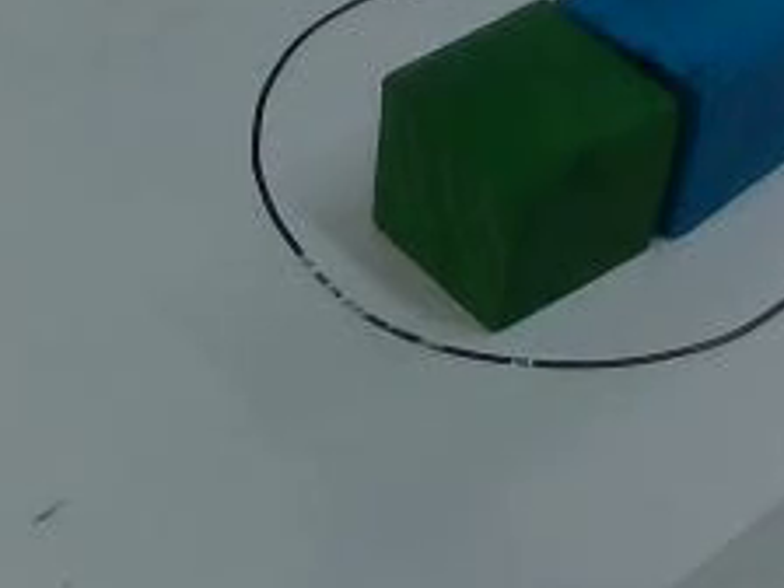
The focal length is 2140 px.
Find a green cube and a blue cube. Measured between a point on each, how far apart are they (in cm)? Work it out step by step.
Green cube: pixel (530, 145), depth ~ 49.3 cm
Blue cube: pixel (726, 22), depth ~ 51.4 cm
Difference across the image ~ 6.0 cm
Depth difference = 51.4 - 49.3 = 2.1 cm
Distance = sqrt(difference across the image**2 + depth difference**2) = sqrt(6.0**2 + 2.1**2) = 6.4 cm
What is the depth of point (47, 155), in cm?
57.9
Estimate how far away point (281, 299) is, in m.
0.537
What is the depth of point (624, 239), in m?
0.526
